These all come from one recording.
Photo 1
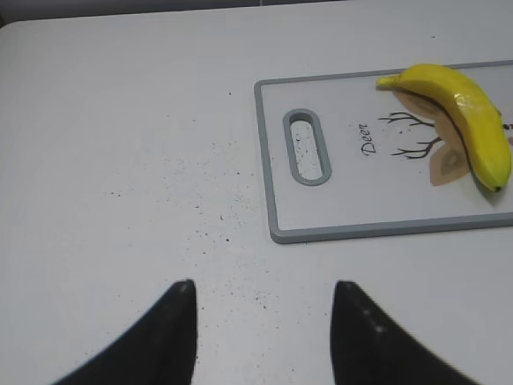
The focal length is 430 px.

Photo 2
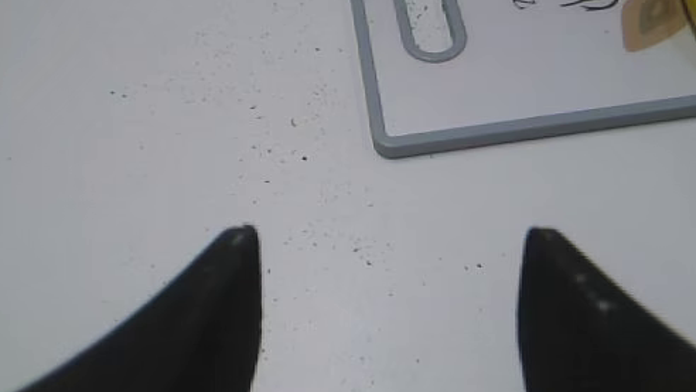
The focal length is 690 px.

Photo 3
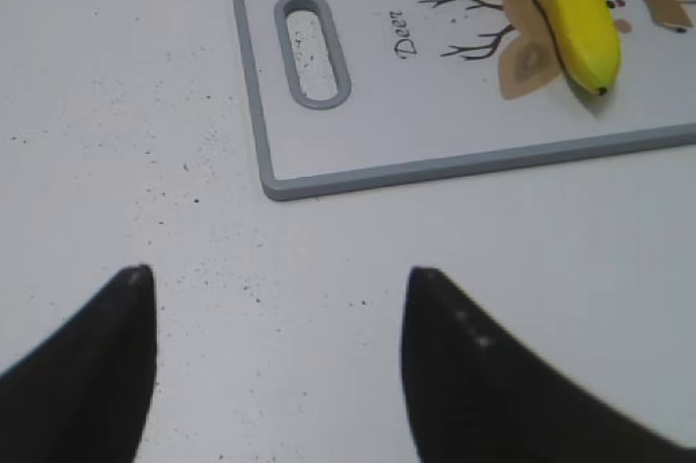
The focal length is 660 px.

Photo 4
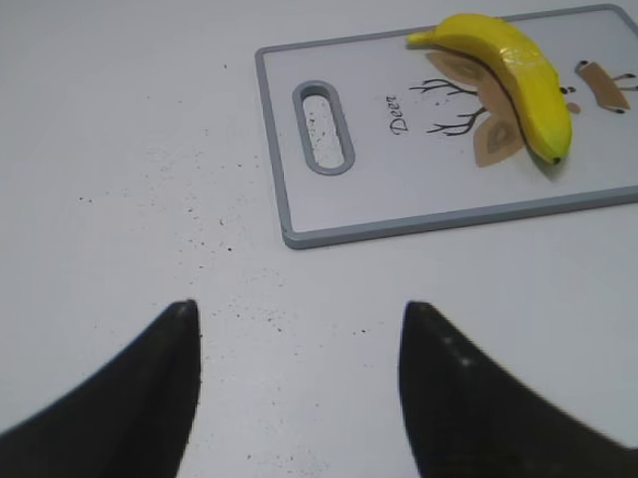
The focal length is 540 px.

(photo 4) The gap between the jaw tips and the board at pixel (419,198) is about 30 centimeters.
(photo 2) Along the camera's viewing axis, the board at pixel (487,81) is 41 centimeters out.
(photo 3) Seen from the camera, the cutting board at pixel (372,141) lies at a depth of 40 centimeters.
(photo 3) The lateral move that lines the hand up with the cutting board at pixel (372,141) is 6 centimeters to the right.
